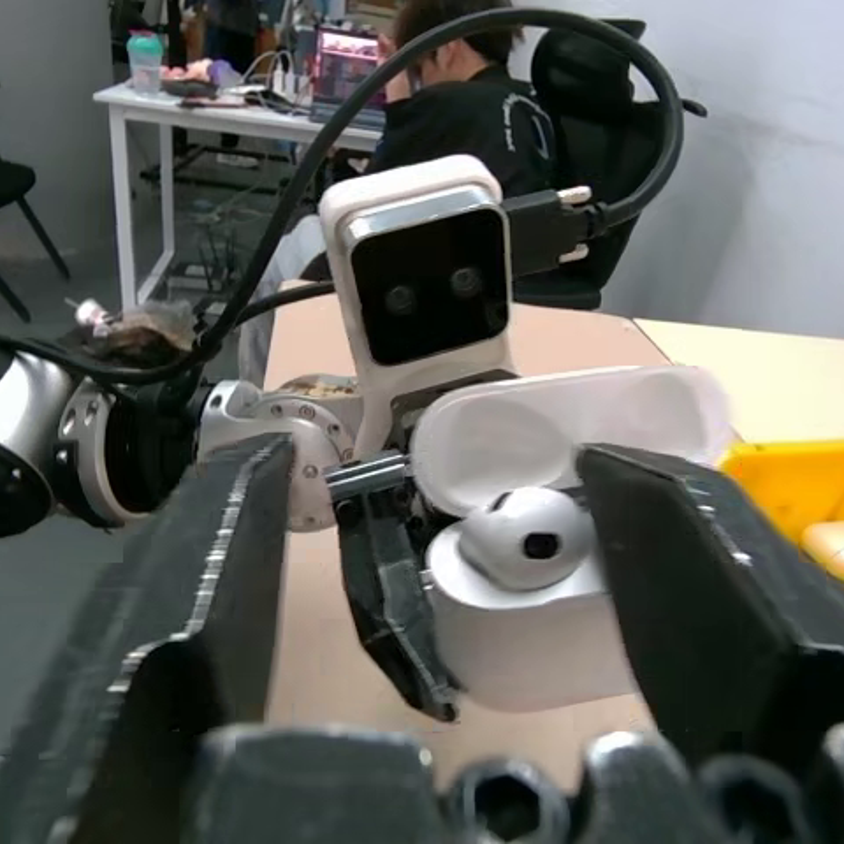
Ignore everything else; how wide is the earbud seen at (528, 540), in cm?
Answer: 1.6 cm.
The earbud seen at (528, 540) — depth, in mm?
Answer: 109 mm.
